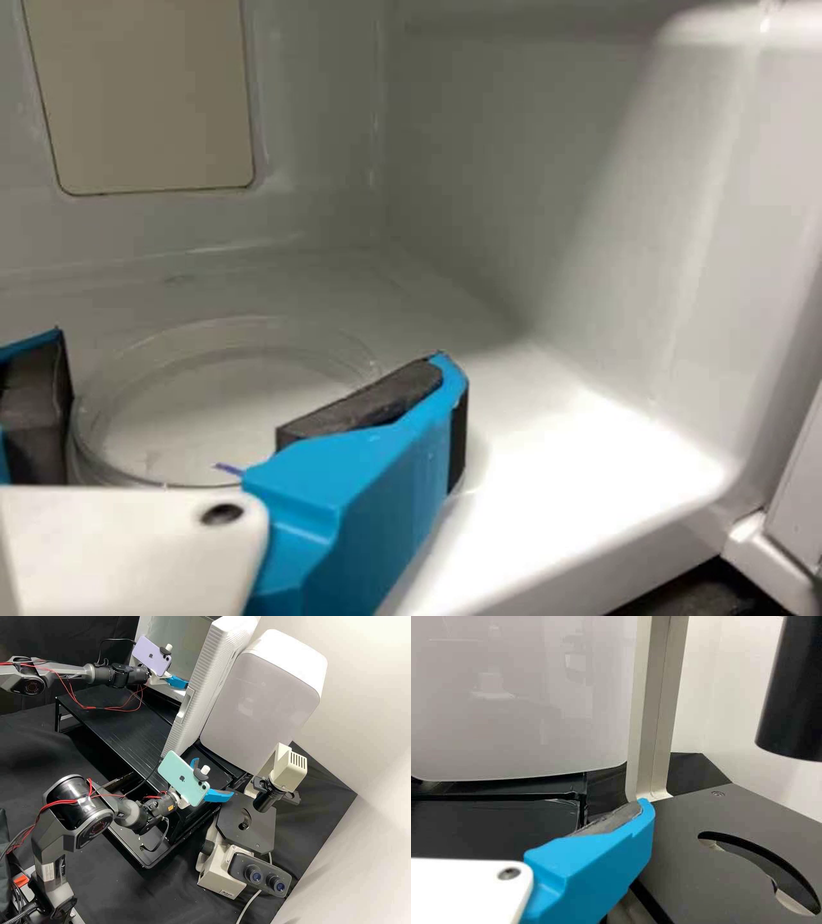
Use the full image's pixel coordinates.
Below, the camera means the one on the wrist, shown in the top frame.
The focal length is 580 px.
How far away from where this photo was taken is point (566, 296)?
0.25 m

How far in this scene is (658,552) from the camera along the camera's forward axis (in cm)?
18.5

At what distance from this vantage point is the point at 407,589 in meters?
0.15

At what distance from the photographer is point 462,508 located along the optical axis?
0.583ft

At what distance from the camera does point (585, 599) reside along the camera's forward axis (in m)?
0.17

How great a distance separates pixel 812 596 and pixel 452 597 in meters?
0.12

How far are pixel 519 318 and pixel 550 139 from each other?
0.273ft

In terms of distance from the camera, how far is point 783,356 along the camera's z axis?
0.18 metres

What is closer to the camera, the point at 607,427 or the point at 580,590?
the point at 580,590

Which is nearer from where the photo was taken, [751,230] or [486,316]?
[751,230]

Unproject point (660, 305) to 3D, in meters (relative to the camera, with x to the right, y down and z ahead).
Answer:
(0.092, 0.000, 0.209)

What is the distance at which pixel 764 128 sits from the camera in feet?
0.55

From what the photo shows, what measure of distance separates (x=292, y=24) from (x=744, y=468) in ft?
0.95

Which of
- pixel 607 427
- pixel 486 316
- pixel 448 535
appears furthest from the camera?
pixel 486 316

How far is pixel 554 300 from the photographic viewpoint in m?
0.26

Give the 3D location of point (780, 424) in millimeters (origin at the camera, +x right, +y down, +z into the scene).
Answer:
(121, 39, 187)

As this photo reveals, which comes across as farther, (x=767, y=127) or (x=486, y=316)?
(x=486, y=316)

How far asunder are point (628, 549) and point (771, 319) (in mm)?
82

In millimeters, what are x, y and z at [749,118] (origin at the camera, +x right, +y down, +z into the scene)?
(102, -55, 172)

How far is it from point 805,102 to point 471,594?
0.529 feet

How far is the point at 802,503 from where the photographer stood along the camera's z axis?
7.24 inches

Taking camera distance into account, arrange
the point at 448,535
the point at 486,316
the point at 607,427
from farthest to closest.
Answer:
the point at 486,316 > the point at 607,427 > the point at 448,535

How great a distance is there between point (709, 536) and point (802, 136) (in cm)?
13.1
